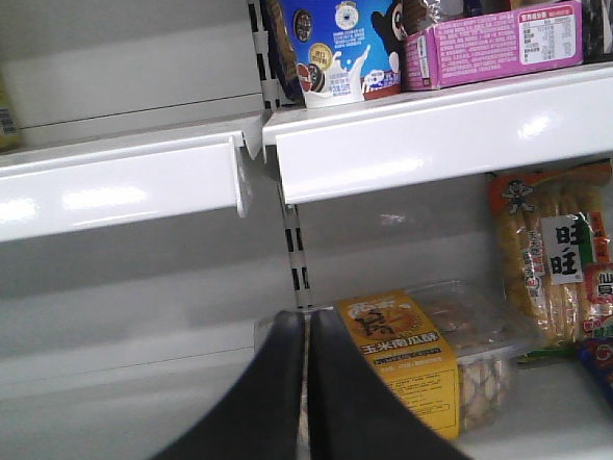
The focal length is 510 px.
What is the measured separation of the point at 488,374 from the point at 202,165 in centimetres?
30.1

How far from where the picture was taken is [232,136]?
0.226 m

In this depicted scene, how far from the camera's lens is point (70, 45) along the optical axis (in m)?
0.530

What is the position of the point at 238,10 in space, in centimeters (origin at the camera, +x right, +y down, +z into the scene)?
(-6.9, -22.6, 53.0)

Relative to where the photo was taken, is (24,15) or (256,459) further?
(24,15)

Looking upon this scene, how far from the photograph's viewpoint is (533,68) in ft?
0.921

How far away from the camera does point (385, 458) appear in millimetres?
65

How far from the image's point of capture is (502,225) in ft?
1.771

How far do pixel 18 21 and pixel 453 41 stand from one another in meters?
0.460

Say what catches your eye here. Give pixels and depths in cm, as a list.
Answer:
- yellow label [412,351]: 40.9 cm

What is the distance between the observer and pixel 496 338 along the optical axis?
421 millimetres

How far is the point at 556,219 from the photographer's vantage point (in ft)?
1.713

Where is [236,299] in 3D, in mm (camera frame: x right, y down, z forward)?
(-81, 80, 600)

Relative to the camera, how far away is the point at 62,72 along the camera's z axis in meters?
0.534

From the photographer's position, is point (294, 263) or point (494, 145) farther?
point (294, 263)

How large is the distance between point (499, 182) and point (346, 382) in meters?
0.499

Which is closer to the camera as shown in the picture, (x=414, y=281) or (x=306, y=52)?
(x=306, y=52)

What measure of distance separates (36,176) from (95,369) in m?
0.455
